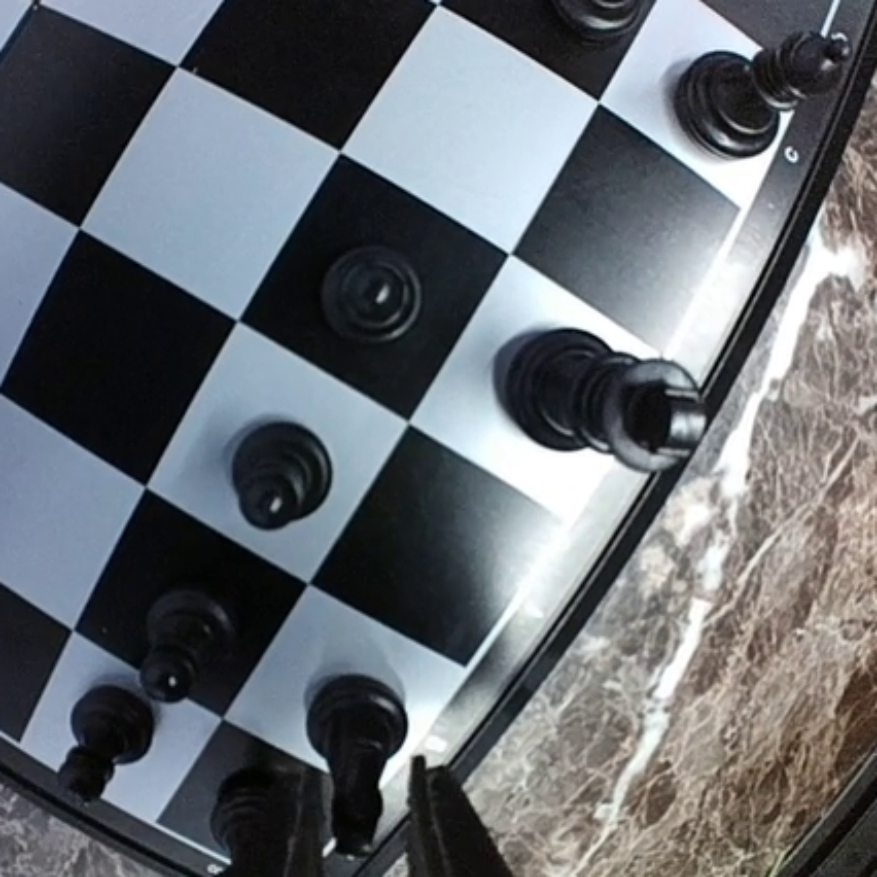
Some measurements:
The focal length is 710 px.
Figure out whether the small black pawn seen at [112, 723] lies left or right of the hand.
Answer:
From what I can see, left.
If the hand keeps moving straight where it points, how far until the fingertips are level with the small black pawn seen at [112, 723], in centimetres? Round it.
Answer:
About 2 centimetres, forward only.
